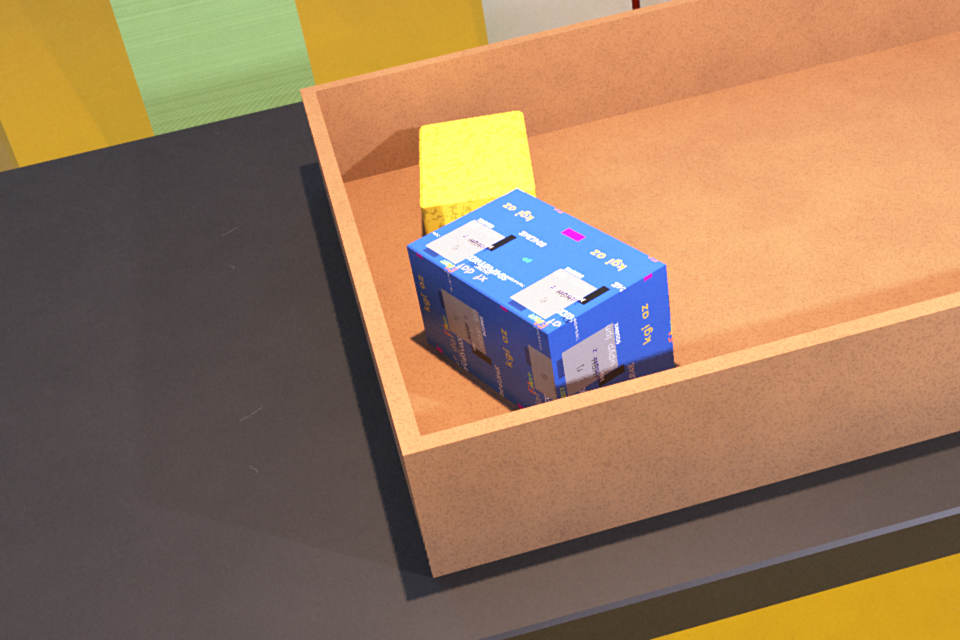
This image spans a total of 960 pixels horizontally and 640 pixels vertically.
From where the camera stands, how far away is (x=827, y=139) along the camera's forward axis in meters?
0.86

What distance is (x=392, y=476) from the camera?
0.66 m

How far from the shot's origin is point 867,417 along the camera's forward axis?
600mm

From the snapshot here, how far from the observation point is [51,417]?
74.1 centimetres

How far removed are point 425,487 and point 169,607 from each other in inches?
5.58

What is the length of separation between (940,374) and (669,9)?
39.2cm

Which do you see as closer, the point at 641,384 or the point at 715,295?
the point at 641,384

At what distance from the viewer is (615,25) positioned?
893 mm

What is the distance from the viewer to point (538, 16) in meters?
1.99

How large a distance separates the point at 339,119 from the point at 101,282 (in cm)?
19.3

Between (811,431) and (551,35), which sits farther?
(551,35)

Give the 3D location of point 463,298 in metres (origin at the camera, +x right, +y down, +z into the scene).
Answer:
(-0.009, -0.011, 0.672)

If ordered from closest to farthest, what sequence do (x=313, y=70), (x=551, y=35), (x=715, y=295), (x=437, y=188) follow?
(x=715, y=295) < (x=437, y=188) < (x=551, y=35) < (x=313, y=70)

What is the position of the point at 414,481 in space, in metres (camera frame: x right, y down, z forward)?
(-0.028, 0.070, 0.560)

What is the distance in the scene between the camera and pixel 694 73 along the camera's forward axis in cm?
92.7

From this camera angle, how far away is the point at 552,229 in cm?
69.0

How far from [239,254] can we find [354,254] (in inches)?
7.55
